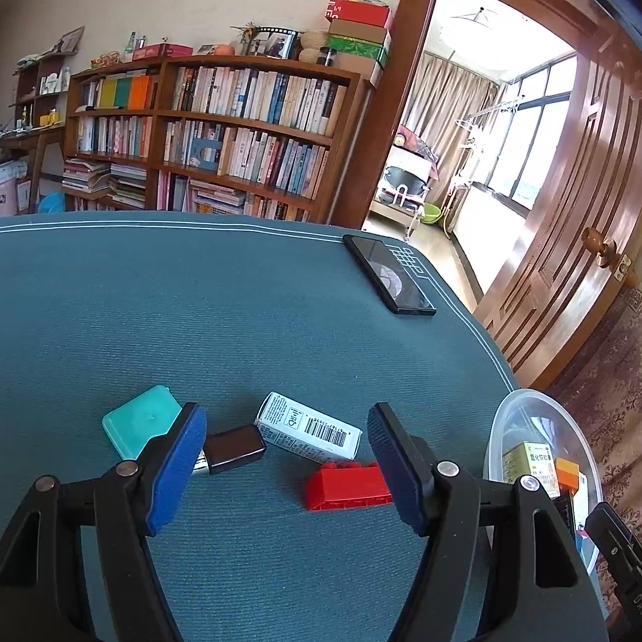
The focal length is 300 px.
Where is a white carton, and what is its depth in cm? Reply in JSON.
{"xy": [309, 435], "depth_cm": 17.2}
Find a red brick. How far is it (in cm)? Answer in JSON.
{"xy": [346, 486], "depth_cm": 14.8}
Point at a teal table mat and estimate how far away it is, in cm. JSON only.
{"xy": [140, 306], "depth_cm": 24.4}
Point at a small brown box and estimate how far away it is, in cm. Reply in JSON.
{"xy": [235, 448], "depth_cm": 16.2}
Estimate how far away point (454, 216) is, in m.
3.743
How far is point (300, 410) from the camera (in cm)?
18.3
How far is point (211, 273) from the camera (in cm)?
30.0
